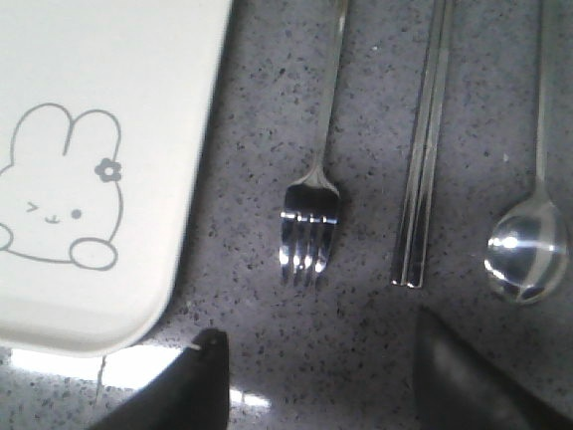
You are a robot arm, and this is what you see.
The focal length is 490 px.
> Should the hand be moved left or right to match up with the thin shiny metal utensil at (x=527, y=251)?
right
> How much does the wrist need to advance for the fingertips to be even with the thin shiny metal utensil at (x=527, y=251) in centimetres?
10.2 cm
